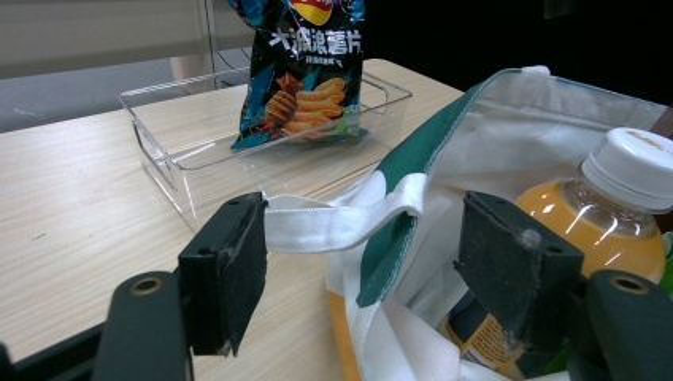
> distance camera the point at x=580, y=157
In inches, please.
11.3 in
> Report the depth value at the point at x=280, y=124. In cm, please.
36.8 cm
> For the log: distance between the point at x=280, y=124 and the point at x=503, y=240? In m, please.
0.315 m
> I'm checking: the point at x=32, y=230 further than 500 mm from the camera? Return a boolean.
false
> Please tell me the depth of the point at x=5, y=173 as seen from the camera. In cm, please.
33.6 cm
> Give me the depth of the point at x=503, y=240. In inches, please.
3.2 in
